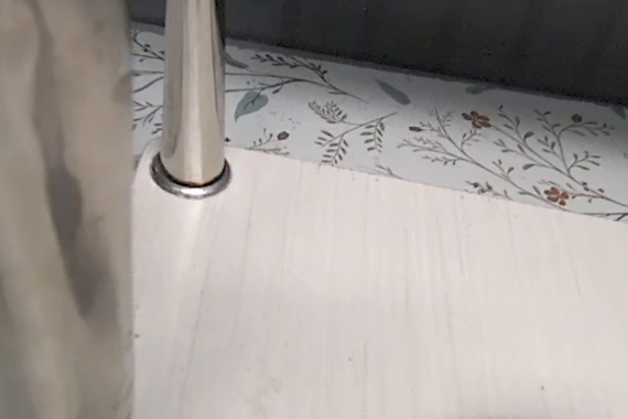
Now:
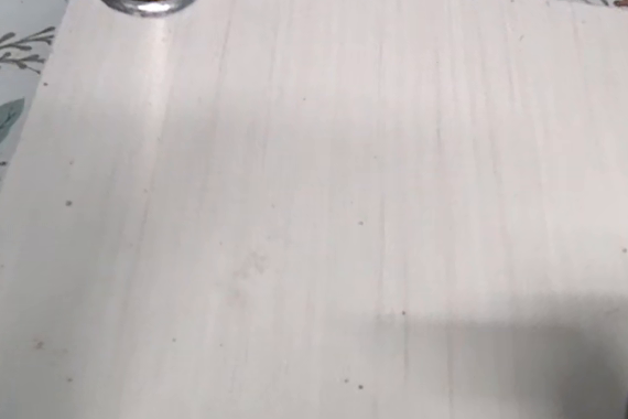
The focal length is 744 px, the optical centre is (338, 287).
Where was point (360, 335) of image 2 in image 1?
out of view
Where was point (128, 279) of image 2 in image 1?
[181, 393]
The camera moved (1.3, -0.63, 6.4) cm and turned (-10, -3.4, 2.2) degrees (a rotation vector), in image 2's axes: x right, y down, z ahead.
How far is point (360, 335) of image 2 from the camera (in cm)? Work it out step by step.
Match in image 1: out of view, so can't triangulate
Estimated depth ≈ 16.5 cm
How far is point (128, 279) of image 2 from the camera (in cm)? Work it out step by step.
Match in image 1: (181, 393)
Lens distortion: small, but non-square pixels can throw off triangulation
Estimated depth ≈ 16.5 cm
